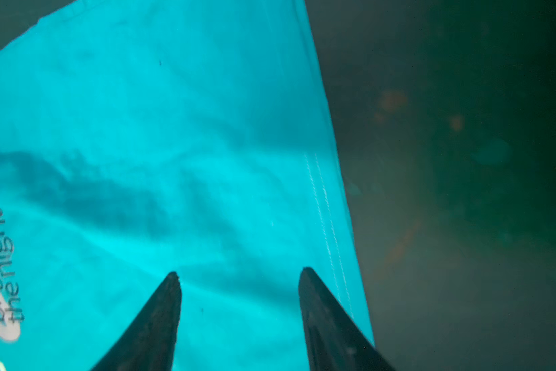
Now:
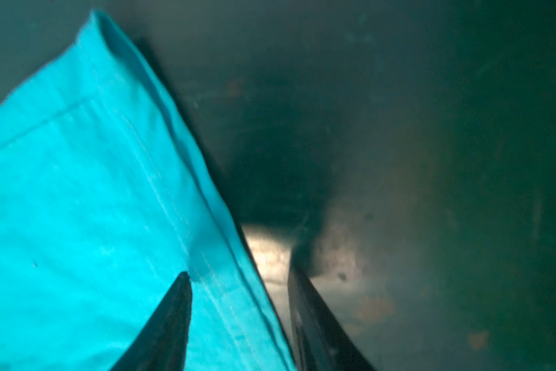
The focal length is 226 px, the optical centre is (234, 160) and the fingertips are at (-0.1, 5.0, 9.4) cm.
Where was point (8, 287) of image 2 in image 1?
[128, 86]
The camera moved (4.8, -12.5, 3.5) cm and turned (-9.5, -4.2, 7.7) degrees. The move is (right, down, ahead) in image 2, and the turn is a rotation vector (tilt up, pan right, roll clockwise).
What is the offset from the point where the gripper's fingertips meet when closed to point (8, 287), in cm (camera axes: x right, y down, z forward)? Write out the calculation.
In image 1: (128, 86)
Lens distortion: small
Corrected for the turn = (128, 86) rotated by (9.5, 4.2, -7.7) degrees = (130, 60)
Disparity in y = 60 − 287 = -227 px
Pixels from centre = 60 − 160 = -100 px
Depth = (focal length × move down − pixels from centre × move ahead) / disparity = (226 × (-12.5) − (-100) × 3.5) / (-227) = (-2825 − (-350)) / (-227) = -2475 / (-227) = 10.9 cm
Right of the camera ≈ -10.9 cm
Down from the camera ≈ 5.8 cm
From the fingertips = (right, down, depth) − fingertips = (-10.9, 5.8, 10.9) − (-0.1, 5.0, 9.4) = (-10.8, 0.8, 1.5) cm
Between the fingers? no
